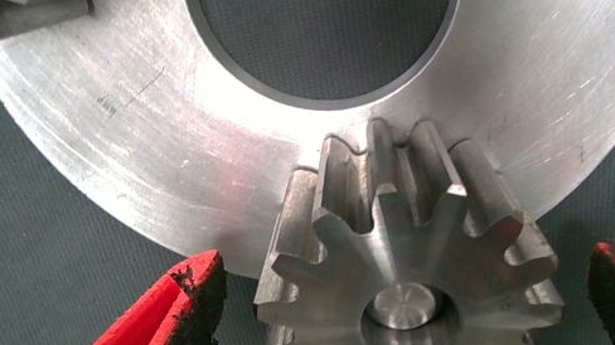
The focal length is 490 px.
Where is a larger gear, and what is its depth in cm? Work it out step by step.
Location: (407, 291)
Endpoints: (274, 236), (552, 323)
Apparent size = √((552 − 274)² + (323 − 236)²) = 291 px
Real size ≈ 4.8 cm
Distance from the camera = focal length × real size / apparent size = 490 × 4.8 / 291 = 8.1 cm
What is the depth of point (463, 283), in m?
0.077
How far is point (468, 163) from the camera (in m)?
0.091
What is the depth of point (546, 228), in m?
0.116
